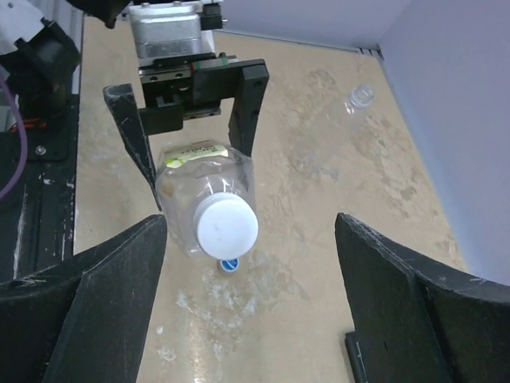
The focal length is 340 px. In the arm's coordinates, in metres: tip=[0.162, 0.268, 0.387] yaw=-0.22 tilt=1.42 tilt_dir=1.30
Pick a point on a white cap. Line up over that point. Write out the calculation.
White cap: pixel (225, 222)
Where the gripper would land: (216, 263)
Offset right in the picture ≈ 0.001 m
Offset up in the picture ≈ 0.021 m
Picture right, in the arm's axes = (cos(yaw), sin(yaw)) = (cos(-0.22), sin(-0.22)) = (0.976, -0.218)
Picture up, in the arm's axes = (-sin(yaw), cos(yaw)) = (0.218, 0.976)
Move = offset right × picture right + offset up × picture up = 0.001 × (0.976, -0.218) + 0.021 × (0.218, 0.976) = (0.006, 0.020) m
New position = tip + move = (0.162, 0.268) + (0.006, 0.020) = (0.168, 0.288) m
Distance to move = √(0.006² + 0.020²) = 0.021 m
Lined up before moving (within 0.02 m)? 0.021 ≥ 0.02, so no
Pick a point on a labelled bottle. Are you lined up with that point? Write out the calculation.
Labelled bottle: pixel (204, 182)
Where the gripper would land: (216, 263)
Offset right in the picture ≈ -0.008 m
Offset up in the picture ≈ 0.064 m
Picture right, in the arm's axes = (cos(yaw), sin(yaw)) = (cos(-0.22), sin(-0.22)) = (0.976, -0.218)
Picture up, in the arm's axes = (-sin(yaw), cos(yaw)) = (0.218, 0.976)
Move = offset right × picture right + offset up × picture up = -0.008 × (0.976, -0.218) + 0.064 × (0.218, 0.976) = (0.006, 0.064) m
New position = tip + move = (0.162, 0.268) + (0.006, 0.064) = (0.168, 0.332) m
Distance to move = √(0.006² + 0.064²) = 0.064 m
Lined up (within 0.02 m)? 0.064 ≥ 0.02, so no
